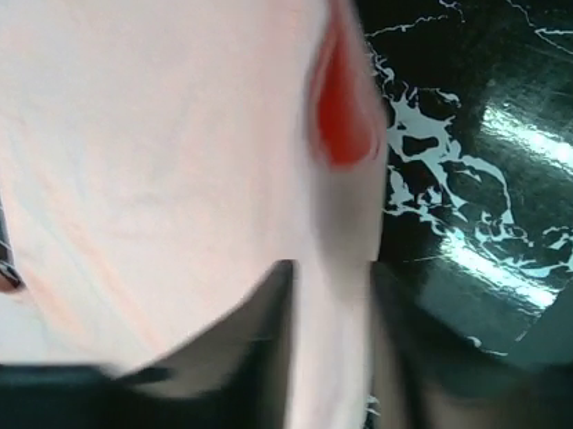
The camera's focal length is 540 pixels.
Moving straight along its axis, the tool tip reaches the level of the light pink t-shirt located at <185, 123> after 0.139 meters.
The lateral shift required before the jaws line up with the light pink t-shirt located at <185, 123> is 0.079 meters left.
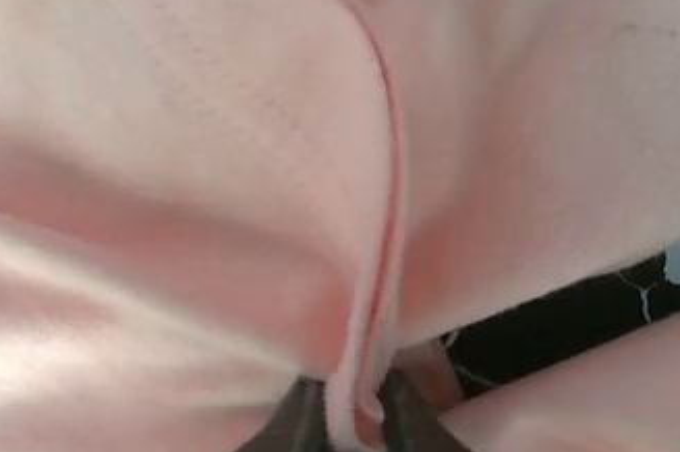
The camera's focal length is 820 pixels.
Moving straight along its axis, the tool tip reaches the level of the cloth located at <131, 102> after 0.024 meters.
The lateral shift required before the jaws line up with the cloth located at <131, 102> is 0.035 meters left.
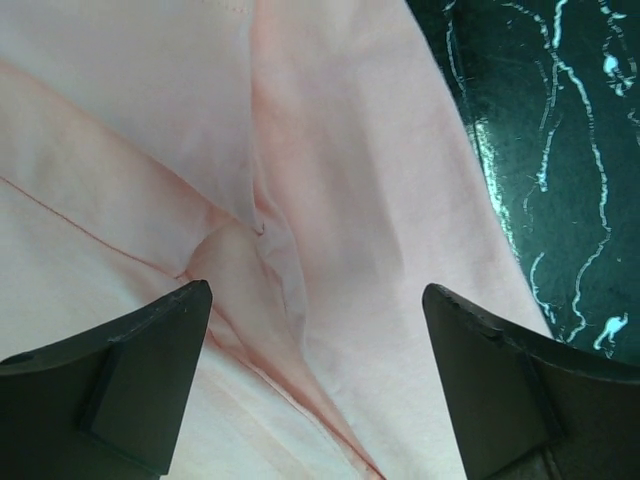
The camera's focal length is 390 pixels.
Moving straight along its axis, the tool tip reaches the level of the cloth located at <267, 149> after 0.045 meters.
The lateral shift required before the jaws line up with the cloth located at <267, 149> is 0.020 meters left.
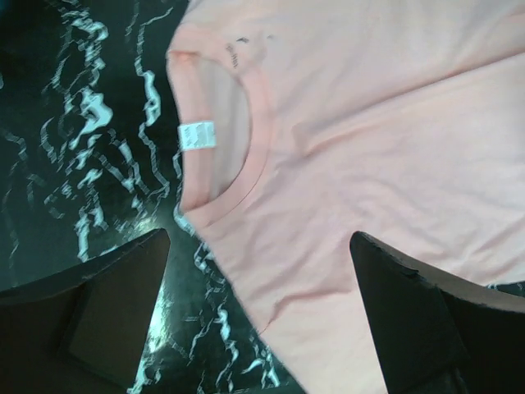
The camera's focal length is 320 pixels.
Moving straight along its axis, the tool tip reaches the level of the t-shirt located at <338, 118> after 0.205 meters.
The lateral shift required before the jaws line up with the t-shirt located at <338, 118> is 0.080 meters right.
